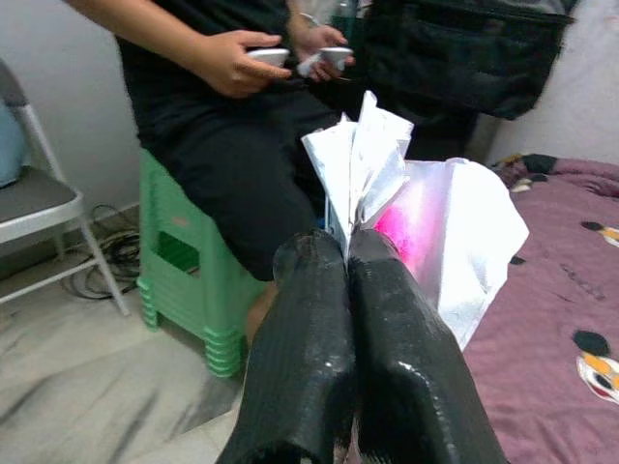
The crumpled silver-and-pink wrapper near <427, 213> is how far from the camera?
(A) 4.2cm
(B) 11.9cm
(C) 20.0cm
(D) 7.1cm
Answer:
B
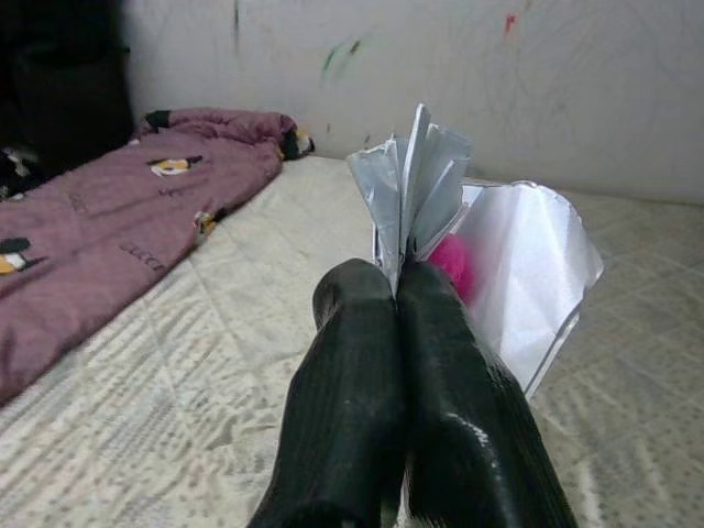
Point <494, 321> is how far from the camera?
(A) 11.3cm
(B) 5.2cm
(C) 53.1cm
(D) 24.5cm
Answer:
A
